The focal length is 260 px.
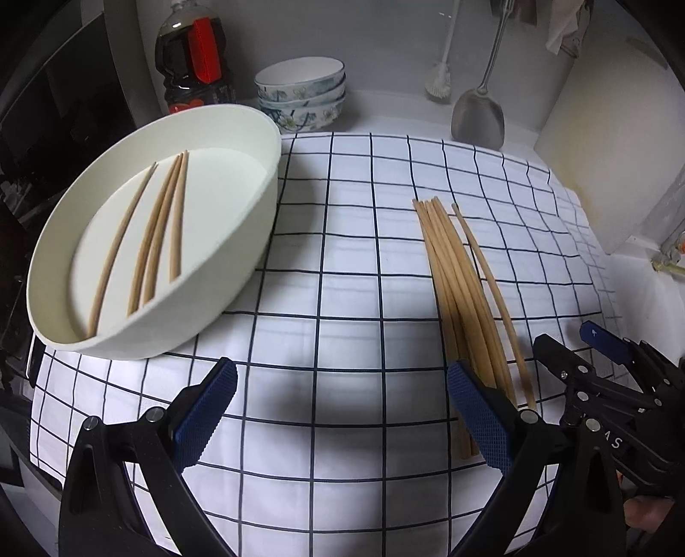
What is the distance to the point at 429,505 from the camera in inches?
4.94

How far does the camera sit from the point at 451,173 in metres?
0.28

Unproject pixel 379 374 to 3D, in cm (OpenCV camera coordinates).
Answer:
(2.6, 6.1, 17.5)

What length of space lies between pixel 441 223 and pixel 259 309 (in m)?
0.19

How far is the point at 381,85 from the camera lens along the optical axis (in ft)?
1.07

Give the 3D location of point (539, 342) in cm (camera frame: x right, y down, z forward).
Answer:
(13.1, 3.7, 13.7)

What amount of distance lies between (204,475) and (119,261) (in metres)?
0.20

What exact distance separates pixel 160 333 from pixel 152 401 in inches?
2.91

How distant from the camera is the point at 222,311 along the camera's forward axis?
0.19 metres

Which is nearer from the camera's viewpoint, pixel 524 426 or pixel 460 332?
pixel 524 426

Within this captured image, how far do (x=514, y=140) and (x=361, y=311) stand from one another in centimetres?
48.1

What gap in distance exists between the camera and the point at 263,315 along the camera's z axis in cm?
19.1

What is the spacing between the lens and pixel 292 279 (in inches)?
8.16

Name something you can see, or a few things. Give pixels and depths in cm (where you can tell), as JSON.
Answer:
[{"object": "white oval dish", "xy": [240, 240], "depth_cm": 14.2}, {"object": "dark sauce bottle", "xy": [193, 60]}]

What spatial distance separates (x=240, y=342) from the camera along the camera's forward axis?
0.18 metres

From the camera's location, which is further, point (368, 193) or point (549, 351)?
point (368, 193)

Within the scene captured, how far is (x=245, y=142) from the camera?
24.2cm

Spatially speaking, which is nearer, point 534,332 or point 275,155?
point 275,155
